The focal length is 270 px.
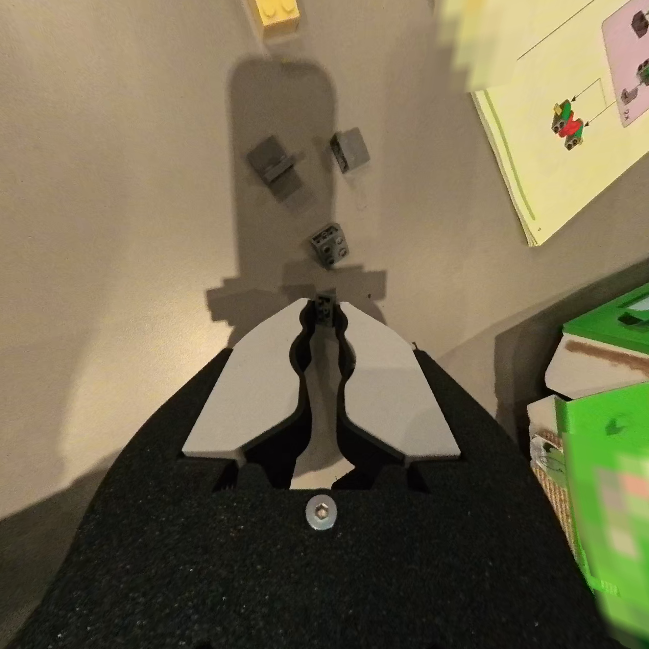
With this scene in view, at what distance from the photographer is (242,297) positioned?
14.1 cm

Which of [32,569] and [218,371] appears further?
[32,569]

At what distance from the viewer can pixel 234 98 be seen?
0.396ft

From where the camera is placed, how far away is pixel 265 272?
0.141 meters

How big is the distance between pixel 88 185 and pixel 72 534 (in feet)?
0.582

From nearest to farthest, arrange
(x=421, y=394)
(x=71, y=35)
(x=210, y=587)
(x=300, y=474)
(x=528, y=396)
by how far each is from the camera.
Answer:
(x=210, y=587) < (x=421, y=394) < (x=71, y=35) < (x=300, y=474) < (x=528, y=396)

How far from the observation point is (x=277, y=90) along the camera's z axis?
124 millimetres

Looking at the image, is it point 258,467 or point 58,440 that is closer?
point 258,467

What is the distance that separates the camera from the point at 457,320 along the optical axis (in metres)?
0.179

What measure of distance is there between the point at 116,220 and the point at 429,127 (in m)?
0.161

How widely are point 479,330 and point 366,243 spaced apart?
10.2cm

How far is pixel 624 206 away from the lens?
0.192 meters

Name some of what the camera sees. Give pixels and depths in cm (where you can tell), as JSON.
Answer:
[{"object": "green box", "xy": [611, 456]}, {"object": "grey studded brick", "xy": [330, 248], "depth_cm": 13.9}, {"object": "yellow brick", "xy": [277, 12], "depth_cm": 10.9}]

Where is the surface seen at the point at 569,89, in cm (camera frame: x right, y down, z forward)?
(14.2, -13.7, 15.8)

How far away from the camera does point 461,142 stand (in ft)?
0.497

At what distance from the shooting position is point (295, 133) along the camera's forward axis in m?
0.130

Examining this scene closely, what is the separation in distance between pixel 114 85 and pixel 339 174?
9.9 cm

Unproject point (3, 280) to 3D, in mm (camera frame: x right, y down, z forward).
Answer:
(-135, -19, 115)
